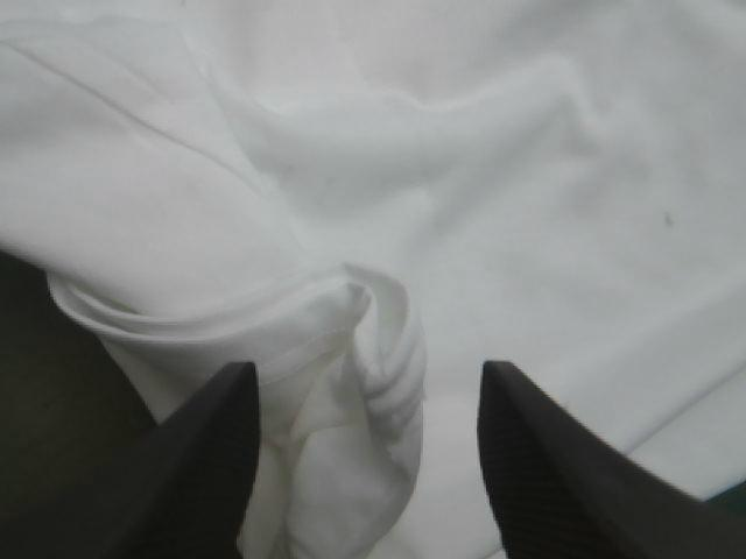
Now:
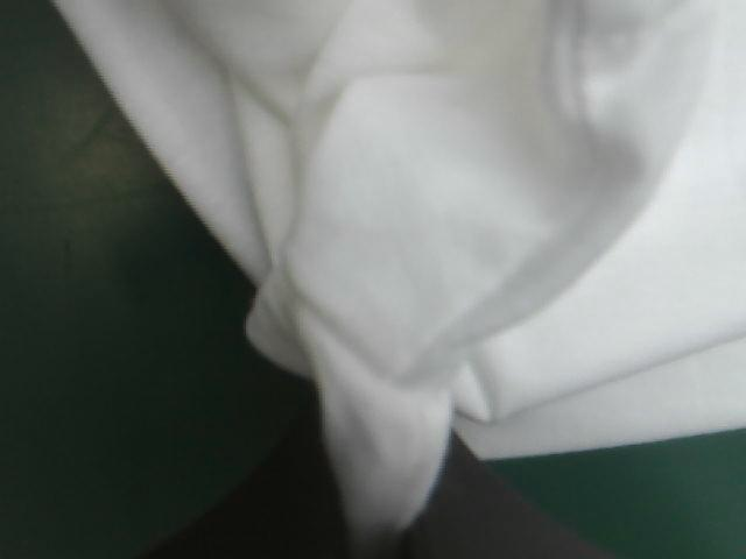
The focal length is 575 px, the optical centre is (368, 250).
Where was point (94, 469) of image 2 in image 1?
out of view
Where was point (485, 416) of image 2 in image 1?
out of view
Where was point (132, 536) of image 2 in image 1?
out of view
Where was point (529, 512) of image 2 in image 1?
on the gripper
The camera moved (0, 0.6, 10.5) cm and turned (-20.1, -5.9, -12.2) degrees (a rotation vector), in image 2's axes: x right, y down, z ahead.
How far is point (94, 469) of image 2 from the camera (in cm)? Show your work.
Match in image 1: out of view, so can't triangulate
Depth by eye ≈ 13.0 cm
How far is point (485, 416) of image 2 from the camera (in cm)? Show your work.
Match in image 1: out of view, so can't triangulate
Depth by eye ≈ 10.2 cm
